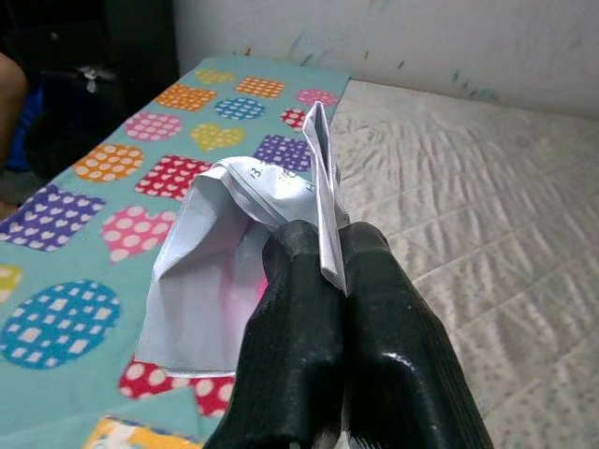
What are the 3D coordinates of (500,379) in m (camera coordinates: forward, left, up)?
(0.465, -0.245, -0.193)

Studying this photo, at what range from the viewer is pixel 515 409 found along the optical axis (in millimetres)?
438

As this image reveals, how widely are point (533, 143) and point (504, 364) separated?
768mm

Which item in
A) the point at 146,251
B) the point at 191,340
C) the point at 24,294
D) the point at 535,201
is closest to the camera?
the point at 191,340

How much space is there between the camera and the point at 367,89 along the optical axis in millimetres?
1215

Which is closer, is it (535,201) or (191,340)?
(191,340)

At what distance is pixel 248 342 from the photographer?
0.062 metres

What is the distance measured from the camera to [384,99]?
1.158 m

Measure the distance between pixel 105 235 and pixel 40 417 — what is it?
0.280 metres

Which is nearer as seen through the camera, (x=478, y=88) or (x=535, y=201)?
(x=535, y=201)

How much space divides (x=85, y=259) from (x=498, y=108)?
122.5 cm

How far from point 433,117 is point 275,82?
47.4 centimetres

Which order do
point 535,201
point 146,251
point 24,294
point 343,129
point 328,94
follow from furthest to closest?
point 328,94 > point 343,129 > point 535,201 > point 146,251 > point 24,294

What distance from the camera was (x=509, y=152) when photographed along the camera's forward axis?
966 mm

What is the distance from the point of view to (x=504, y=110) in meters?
1.203

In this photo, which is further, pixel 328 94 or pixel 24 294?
pixel 328 94

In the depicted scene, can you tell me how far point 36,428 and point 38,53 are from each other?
100.4 centimetres

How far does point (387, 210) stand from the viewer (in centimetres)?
71.6

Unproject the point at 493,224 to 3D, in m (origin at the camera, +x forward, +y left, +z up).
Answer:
(0.716, -0.365, -0.005)

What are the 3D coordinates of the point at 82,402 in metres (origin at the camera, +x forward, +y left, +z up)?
(0.396, 0.227, -0.189)

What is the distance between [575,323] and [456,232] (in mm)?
219

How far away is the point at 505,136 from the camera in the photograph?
1043mm

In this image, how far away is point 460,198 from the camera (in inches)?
30.40
